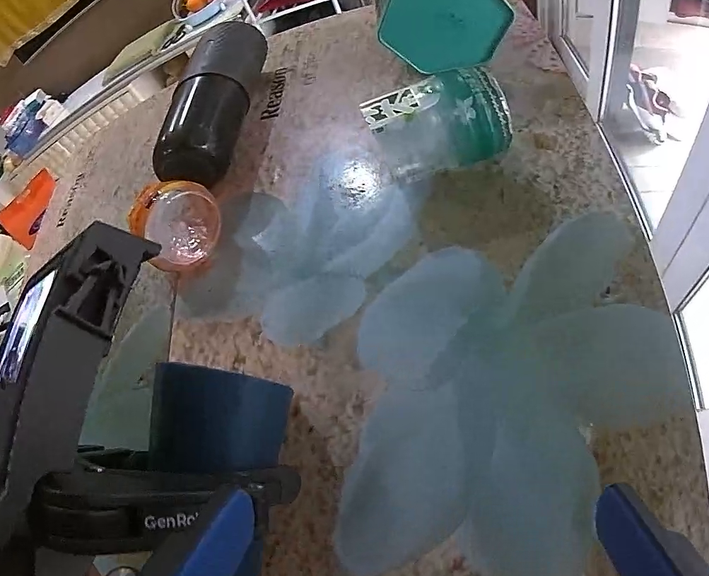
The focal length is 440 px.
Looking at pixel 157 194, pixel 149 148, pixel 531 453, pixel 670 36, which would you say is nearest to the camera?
pixel 531 453

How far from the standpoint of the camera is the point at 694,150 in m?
0.537

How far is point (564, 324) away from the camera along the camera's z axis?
0.214m

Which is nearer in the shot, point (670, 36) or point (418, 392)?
point (418, 392)

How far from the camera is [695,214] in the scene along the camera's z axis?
584 millimetres

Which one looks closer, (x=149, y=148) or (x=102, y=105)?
(x=149, y=148)

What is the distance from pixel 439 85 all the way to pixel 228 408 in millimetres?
209

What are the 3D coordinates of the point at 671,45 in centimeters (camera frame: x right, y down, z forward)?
(117.0, -106.3, 119.6)

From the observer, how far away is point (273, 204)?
324 millimetres

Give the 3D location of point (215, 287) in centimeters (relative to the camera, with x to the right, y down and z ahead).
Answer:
(-10.2, -0.3, 30.8)

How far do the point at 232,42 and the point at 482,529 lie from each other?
0.437m

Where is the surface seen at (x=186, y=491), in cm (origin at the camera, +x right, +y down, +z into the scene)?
(-5.9, 6.4, 12.6)

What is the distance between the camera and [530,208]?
0.252 meters

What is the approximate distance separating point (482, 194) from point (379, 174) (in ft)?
0.245

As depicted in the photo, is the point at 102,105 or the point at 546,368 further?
the point at 102,105

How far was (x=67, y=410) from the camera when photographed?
4.41 inches

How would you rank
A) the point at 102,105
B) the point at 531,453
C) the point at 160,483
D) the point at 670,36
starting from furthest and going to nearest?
the point at 102,105 → the point at 670,36 → the point at 531,453 → the point at 160,483

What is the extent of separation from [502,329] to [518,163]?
0.121 m

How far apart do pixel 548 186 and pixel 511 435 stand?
16.0 centimetres

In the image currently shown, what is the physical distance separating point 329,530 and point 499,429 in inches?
4.20

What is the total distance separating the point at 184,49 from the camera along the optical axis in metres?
1.493

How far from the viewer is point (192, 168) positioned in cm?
32.0

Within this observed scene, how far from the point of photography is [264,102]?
0.399 metres
